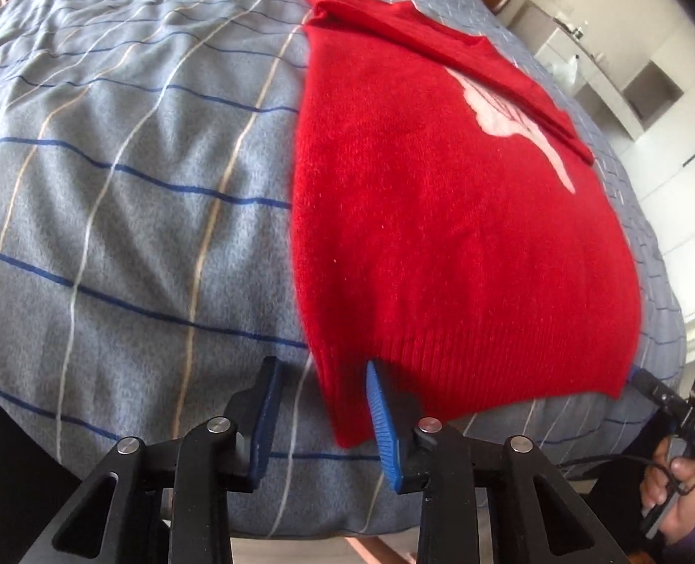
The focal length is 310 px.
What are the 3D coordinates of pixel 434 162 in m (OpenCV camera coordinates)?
(0.042, -0.057, 0.136)

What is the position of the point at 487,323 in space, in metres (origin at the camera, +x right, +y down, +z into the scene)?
(0.064, 0.018, 0.129)

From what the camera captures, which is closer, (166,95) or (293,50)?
(166,95)

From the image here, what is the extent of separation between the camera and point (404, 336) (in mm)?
120

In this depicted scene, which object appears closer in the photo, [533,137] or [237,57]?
[237,57]

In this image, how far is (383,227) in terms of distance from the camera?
0.385 feet

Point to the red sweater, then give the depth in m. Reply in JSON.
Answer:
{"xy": [452, 235], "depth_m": 0.127}

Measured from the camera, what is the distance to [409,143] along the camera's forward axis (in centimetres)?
13.5

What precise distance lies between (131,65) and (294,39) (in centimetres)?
10.7

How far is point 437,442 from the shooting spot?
0.069m

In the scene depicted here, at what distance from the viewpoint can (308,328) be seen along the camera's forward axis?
10.9 cm

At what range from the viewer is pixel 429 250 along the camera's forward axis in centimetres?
12.2

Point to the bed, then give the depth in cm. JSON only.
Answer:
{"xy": [102, 181], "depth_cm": 8.6}

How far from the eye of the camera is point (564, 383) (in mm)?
155

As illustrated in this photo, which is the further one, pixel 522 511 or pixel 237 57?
pixel 237 57

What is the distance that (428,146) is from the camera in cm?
13.9

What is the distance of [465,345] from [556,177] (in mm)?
168

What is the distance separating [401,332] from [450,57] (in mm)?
247

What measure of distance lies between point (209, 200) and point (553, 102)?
0.517m
